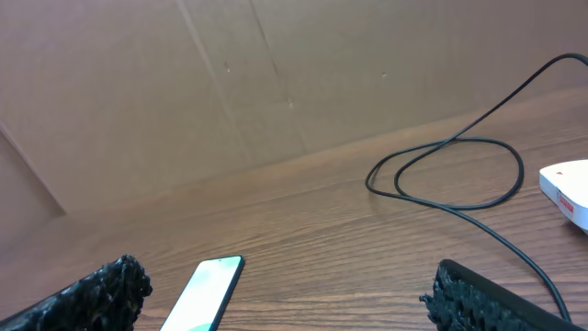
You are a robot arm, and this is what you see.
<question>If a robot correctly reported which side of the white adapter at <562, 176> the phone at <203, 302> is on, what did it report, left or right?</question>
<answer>left</answer>
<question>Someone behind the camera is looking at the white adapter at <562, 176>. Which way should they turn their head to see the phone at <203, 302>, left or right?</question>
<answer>left</answer>
